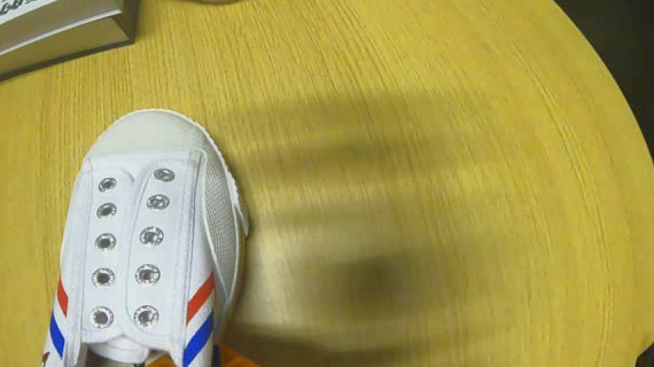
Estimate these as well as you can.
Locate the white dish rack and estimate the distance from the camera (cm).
can't see any white dish rack
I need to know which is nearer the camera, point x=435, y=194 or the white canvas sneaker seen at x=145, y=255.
the white canvas sneaker seen at x=145, y=255
